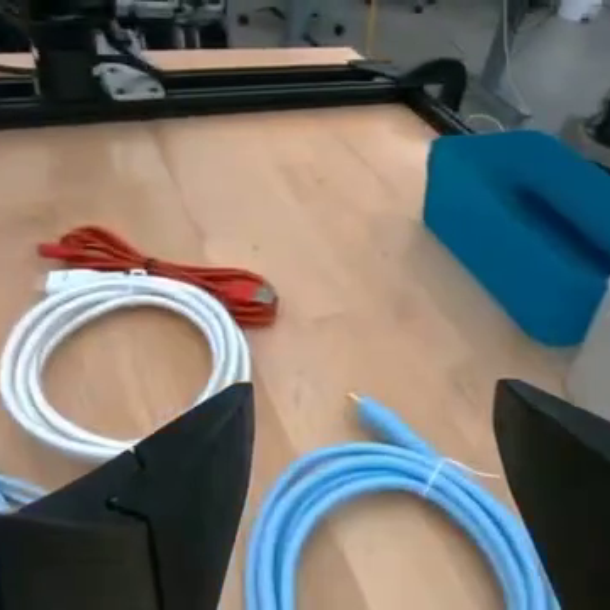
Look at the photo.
How far from the camera would you say the blue bin at (x=585, y=231) is?
17.8 in
distance left right from fingers to the blue bin at (x=585, y=231)?
8.2 in to the right
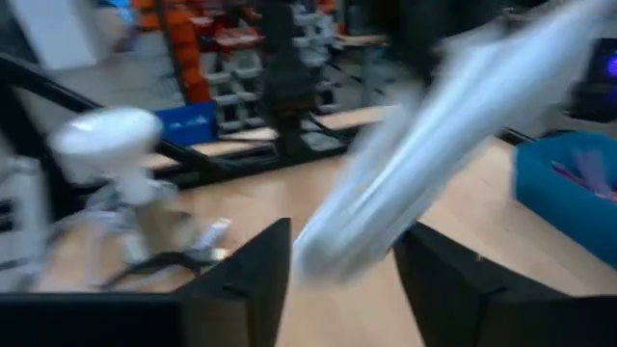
How far from the camera would you say the blue bin at (x=564, y=202) is?
13.7 in
distance left right from fingers to the blue bin at (x=564, y=202)?
10.8 in to the right
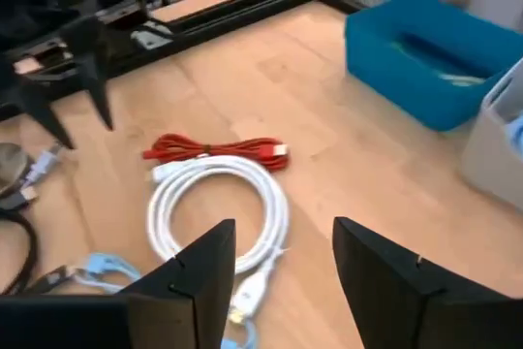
How far from the camera would you say the white bin at (x=496, y=170) is?
10.8 in
distance left right from fingers to the white bin at (x=496, y=170)?
8.0 in to the right
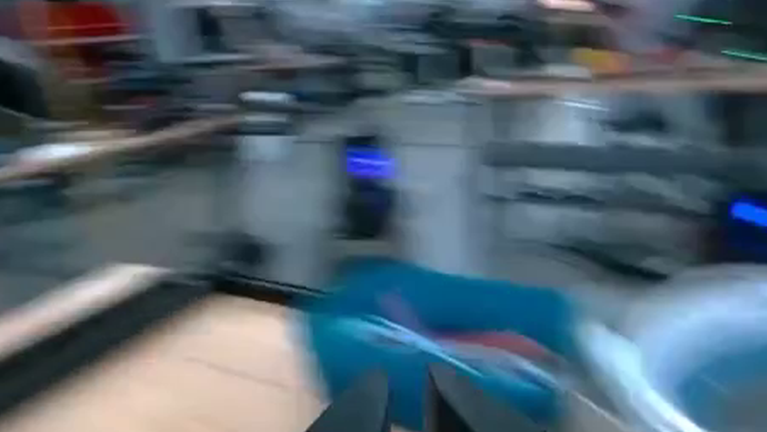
How far from the camera would you say the blue bin at (x=458, y=303) is?
17.9 in
distance left right from fingers to the blue bin at (x=458, y=303)?
3.1 in to the right
